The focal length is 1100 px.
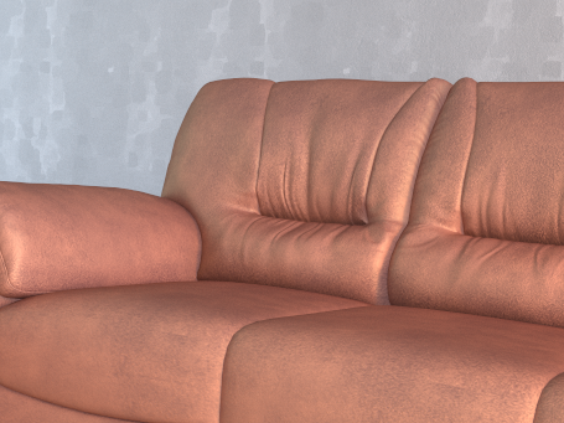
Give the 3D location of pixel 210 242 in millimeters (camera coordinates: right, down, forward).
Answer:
(-179, 77, 2739)

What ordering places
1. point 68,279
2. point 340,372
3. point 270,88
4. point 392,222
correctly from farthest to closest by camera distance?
point 270,88, point 392,222, point 68,279, point 340,372

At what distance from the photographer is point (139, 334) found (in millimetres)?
2048

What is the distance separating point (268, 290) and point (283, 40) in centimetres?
170

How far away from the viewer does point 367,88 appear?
9.03ft

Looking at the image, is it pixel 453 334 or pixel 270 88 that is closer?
pixel 453 334

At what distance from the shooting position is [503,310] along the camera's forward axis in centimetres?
230

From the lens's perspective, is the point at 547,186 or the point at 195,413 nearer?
the point at 195,413

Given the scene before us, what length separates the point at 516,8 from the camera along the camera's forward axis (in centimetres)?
351

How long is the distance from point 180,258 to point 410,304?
0.60 meters

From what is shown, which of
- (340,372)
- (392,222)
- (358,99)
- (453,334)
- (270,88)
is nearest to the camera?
(340,372)

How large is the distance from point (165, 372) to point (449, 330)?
520 millimetres

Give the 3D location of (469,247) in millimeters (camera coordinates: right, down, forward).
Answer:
(394, 79, 2396)

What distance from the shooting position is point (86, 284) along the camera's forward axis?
241 centimetres

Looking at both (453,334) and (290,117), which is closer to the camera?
(453,334)

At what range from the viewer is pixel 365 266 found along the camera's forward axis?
2.48m

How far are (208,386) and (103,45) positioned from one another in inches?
105

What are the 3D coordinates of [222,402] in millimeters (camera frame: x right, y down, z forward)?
(-106, 343, 1957)

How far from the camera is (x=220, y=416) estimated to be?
1969 mm

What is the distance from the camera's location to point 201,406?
198 centimetres

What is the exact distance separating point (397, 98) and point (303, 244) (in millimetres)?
426

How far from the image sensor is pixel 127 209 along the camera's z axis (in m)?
2.63

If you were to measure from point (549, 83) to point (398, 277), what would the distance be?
550 millimetres
